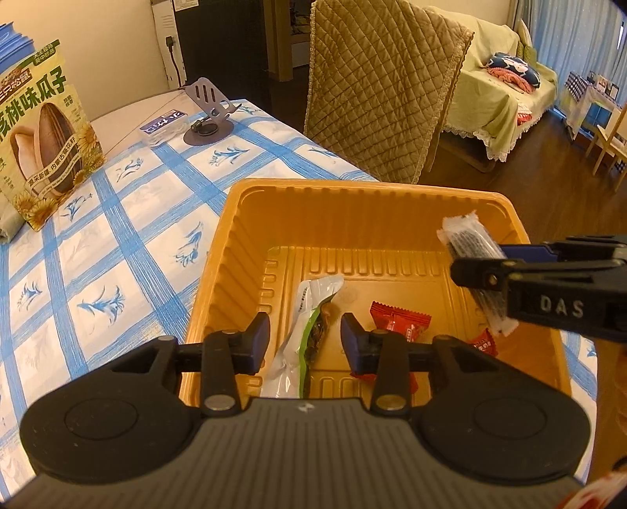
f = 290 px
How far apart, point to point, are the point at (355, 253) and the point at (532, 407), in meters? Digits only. 0.241
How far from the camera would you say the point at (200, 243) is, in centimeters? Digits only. 29.7
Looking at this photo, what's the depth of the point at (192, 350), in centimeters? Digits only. 9.1
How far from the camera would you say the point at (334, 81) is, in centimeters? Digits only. 71.6
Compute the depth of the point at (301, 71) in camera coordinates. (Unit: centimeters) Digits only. 263.8
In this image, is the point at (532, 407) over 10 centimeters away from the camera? no
